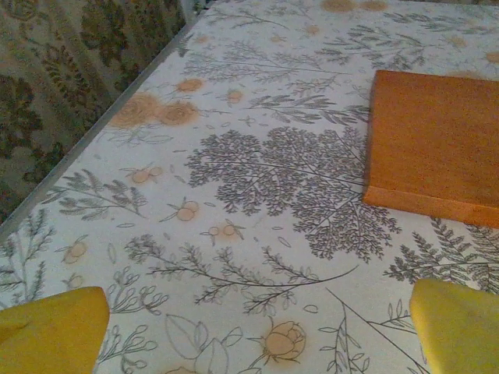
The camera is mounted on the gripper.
Left/right offset of the orange board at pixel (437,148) with respect to the end effector (mm)? Just the number. Positive means right.
+112
How far must the jaws travel forward to reach the level of the orange board (mm)? Just the number.
108
